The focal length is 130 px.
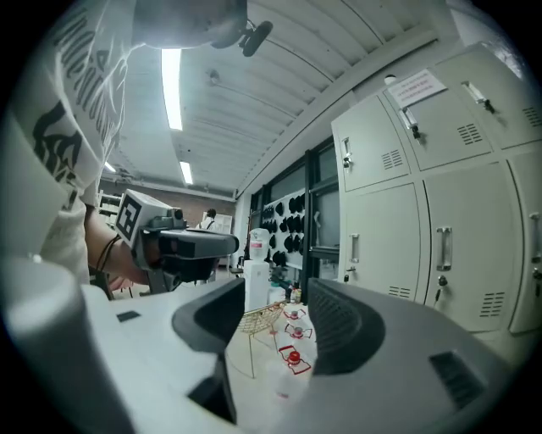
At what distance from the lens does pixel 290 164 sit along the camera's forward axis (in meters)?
2.333

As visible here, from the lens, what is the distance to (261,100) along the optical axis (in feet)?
4.349

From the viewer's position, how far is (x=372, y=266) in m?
0.360

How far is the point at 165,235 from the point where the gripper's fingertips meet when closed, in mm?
143

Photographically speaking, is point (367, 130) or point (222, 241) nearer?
point (222, 241)

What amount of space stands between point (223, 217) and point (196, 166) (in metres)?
2.052

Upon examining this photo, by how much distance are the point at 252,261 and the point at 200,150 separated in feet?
8.273

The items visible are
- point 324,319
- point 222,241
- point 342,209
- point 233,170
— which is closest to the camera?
point 324,319

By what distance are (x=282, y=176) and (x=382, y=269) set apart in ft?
8.645

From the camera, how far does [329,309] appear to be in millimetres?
70

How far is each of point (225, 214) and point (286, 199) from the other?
121.63 inches

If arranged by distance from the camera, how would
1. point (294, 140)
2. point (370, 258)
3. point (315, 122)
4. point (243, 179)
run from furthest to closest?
point (243, 179) → point (294, 140) → point (315, 122) → point (370, 258)

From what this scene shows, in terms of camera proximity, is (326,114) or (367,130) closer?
(367,130)

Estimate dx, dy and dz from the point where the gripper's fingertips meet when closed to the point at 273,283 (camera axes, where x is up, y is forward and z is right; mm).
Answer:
(-1138, 2018, -33)

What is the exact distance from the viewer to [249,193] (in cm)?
417.6

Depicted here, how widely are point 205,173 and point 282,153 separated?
2.558 m

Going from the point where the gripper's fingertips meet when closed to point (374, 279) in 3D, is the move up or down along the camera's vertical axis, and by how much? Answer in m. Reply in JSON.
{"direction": "down", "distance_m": 0.157}

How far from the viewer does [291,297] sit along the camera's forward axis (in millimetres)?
1443

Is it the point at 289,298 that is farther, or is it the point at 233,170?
the point at 233,170

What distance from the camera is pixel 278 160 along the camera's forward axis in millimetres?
2255

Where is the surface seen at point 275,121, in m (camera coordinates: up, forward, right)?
(1.446, 1.680, -0.008)

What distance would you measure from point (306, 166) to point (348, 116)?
4.485 feet

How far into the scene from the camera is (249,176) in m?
3.400

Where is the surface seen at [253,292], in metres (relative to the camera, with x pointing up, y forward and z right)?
(-1.047, 1.614, -0.314)

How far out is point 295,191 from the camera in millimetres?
2154

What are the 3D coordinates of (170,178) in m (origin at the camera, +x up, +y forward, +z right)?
(1.258, 3.401, -3.463)

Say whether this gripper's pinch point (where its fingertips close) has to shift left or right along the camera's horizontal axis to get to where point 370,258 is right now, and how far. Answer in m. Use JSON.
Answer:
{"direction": "right", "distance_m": 0.333}
